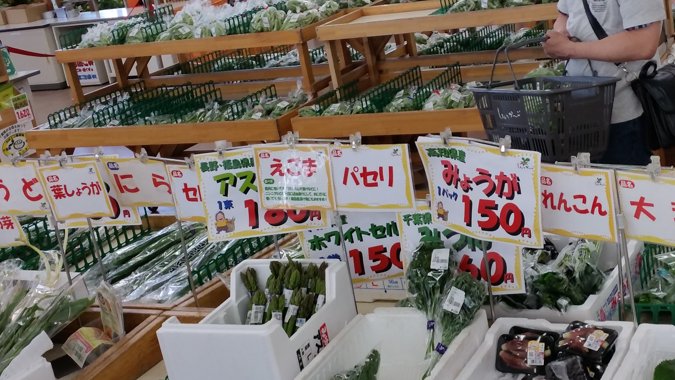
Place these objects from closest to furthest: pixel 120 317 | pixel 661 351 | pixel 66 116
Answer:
pixel 661 351 → pixel 120 317 → pixel 66 116

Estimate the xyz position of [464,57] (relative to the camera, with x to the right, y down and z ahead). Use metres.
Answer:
(0.70, -0.73, 5.18)

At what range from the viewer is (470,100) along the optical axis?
14.7 feet

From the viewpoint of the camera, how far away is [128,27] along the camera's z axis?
5849 millimetres

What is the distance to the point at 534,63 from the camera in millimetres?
4696

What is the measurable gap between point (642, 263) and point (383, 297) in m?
0.69

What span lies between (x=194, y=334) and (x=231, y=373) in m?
0.12

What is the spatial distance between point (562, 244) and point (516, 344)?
0.56 metres

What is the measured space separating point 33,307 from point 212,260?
2.09ft

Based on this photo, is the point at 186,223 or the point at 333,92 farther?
the point at 333,92

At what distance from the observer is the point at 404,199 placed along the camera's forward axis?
85.7 inches

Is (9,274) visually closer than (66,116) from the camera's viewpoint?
Yes

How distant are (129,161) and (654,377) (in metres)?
1.51

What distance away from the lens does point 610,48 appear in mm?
2706

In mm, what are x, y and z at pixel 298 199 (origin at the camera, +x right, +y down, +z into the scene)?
(-91, 23, 2295)

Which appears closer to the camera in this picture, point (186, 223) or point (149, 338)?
point (149, 338)

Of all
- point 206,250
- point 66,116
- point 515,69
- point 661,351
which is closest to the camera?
point 661,351

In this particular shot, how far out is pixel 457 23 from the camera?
4455mm

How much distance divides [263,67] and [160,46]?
26.7 inches

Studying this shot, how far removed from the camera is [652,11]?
8.76 feet

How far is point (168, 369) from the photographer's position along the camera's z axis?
7.23ft

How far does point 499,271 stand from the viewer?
2.09 meters

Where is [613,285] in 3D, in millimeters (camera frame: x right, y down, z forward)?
(638, 221, 2165)
